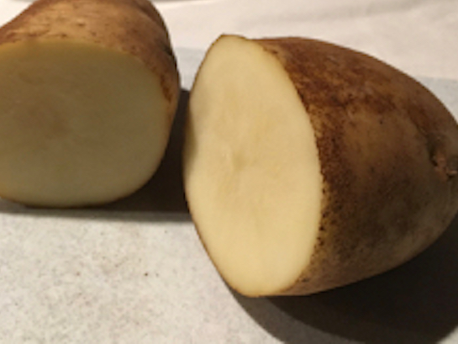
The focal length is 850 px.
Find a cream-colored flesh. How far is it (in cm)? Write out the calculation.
Position in the image: (252, 168)
Opposite edges: (234, 37), (267, 294)
Span in pixels = √((267 - 234)² + (294 - 37)²) = 259 px
Physical span ≈ 6.9 cm
Distance = focal length · physical span / span in pixels = 850 · 6.9 / 259 = 22.6 cm
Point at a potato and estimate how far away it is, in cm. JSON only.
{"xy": [315, 165], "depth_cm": 20.3}
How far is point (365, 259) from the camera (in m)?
0.21
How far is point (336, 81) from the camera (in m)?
0.22
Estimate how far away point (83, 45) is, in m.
0.23
